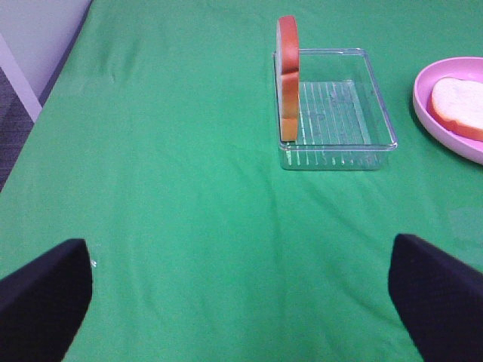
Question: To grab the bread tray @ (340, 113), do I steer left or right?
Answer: Horizontally, the bread tray @ (340, 113) is offset from the gripper to the right.

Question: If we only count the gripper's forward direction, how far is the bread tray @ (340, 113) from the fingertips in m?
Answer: Ignoring sideways offset, the bread tray @ (340, 113) is ahead of the fingertips along the gripper's pointing direction by 0.413 meters.

